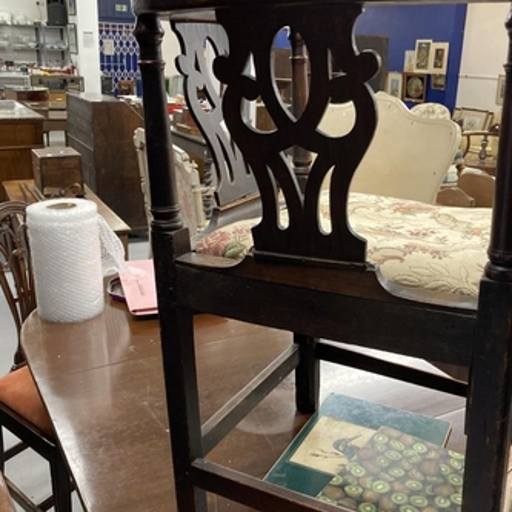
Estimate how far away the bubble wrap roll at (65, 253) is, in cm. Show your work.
Endpoints: (60, 198), (70, 323)
Physical size: about 34.4 cm
Apparent size = sqrt((70 - 60)^2 + (323 - 198)^2) = 125 px
Focal length: about 590 px
Depth = focal length * physical size / apparent size = 590 * 34.4 / 125 = 162.4 cm
